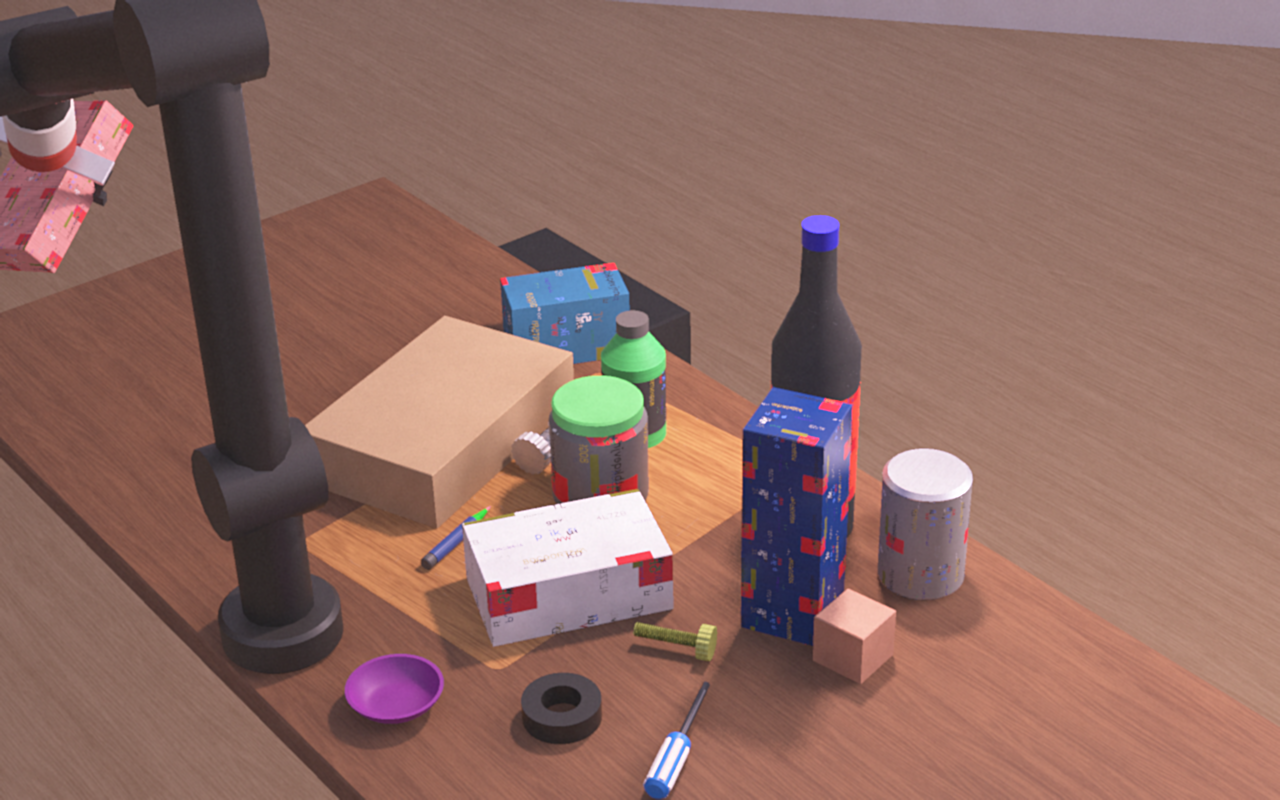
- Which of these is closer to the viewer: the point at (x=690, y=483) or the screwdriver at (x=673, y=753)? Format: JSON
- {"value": "screwdriver at (x=673, y=753)"}
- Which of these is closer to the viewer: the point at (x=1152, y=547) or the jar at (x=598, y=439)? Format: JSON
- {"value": "jar at (x=598, y=439)"}
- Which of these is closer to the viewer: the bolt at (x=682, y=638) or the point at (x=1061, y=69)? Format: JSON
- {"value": "bolt at (x=682, y=638)"}
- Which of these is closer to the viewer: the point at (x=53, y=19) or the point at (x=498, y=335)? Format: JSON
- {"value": "point at (x=53, y=19)"}
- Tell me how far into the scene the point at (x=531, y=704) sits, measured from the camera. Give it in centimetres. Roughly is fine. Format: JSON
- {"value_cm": 158}
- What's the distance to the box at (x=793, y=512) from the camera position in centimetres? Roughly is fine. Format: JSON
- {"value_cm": 160}
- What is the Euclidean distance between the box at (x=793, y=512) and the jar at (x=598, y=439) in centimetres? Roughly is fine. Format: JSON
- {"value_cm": 24}
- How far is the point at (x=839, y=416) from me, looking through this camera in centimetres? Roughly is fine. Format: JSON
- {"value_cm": 159}
